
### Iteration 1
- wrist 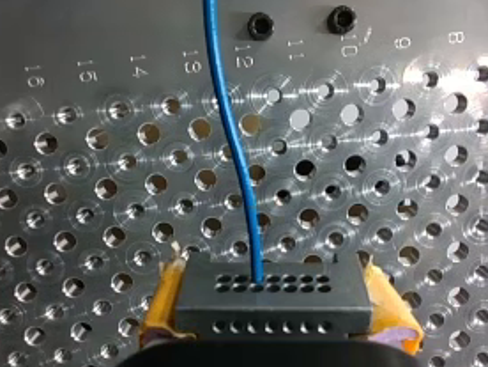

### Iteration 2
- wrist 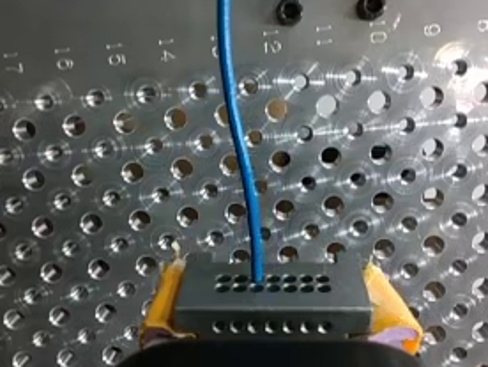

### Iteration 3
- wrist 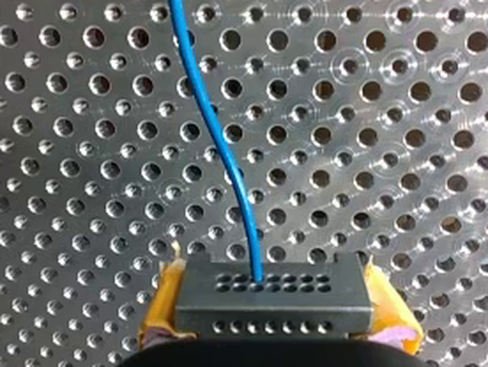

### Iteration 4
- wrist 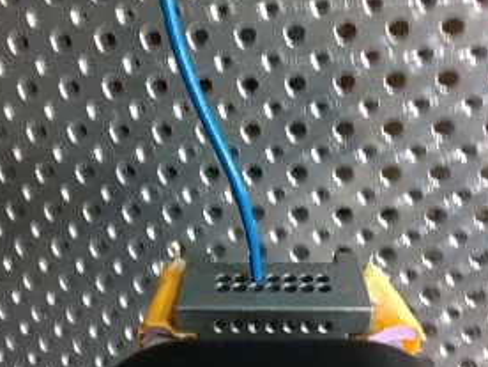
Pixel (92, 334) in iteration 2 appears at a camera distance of 9 inches.
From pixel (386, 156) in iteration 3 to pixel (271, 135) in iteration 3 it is 2 inches.
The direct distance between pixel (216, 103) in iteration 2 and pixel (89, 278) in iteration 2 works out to 4 inches.
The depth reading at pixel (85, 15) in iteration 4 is 9 inches.
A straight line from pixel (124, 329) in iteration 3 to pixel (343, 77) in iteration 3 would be 7 inches long.
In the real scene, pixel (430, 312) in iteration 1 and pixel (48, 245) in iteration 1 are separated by 6 inches, point to point.
